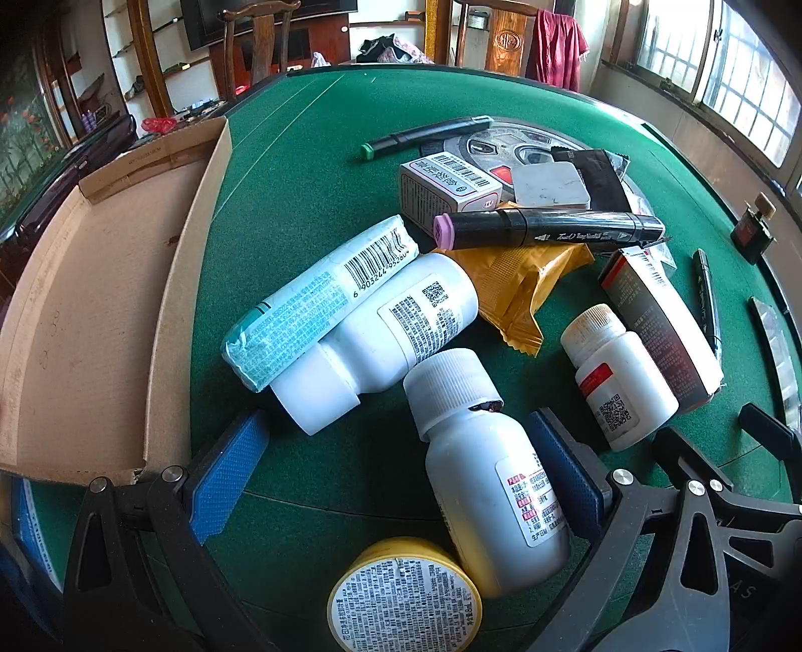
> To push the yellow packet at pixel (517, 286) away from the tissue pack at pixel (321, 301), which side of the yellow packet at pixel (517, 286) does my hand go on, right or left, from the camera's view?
Left
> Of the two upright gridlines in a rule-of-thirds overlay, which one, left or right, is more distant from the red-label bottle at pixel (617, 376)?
Left
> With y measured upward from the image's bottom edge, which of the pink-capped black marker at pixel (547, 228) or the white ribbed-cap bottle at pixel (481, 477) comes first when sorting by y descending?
The pink-capped black marker
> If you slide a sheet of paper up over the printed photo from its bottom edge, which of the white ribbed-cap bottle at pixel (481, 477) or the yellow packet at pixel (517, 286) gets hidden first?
The white ribbed-cap bottle
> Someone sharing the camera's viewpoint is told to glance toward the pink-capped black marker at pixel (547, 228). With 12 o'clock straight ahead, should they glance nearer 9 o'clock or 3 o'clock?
3 o'clock
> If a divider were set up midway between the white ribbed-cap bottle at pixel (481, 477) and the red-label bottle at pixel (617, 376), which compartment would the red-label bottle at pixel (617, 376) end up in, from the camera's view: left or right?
Right
